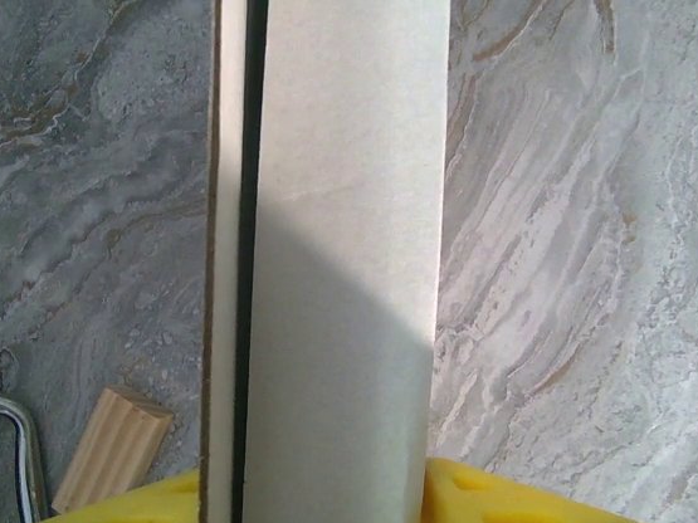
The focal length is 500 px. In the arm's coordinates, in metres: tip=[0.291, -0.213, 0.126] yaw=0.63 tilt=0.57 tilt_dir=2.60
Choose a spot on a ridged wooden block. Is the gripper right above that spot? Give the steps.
Ridged wooden block: pixel (127, 426)
Spot straight below the gripper: (326, 488)
Gap right in the picture ~ -0.109 m
Gap up in the picture ~ -0.009 m, ignoring height (the point only appears above the landing spot because of the viewpoint)
Picture right, in the arm's axes = (cos(yaw), sin(yaw)) = (cos(0.63), sin(0.63)) = (0.808, 0.589)
Picture up, in the arm's axes = (-sin(yaw), cos(yaw)) = (-0.589, 0.808)
Move = gap right * picture right + gap up * picture up = -0.109 * (0.808, 0.589) + (-0.009) * (-0.589, 0.808) = (-0.083, -0.071) m
New position = tip + move = (0.291, -0.213) + (-0.083, -0.071) = (0.208, -0.284) m
Length of the move = sqrt((-0.083)**2 + (-0.071)**2) = 0.109 m
Lined up (within 0.02 m)? 0.109 >= 0.02, so no
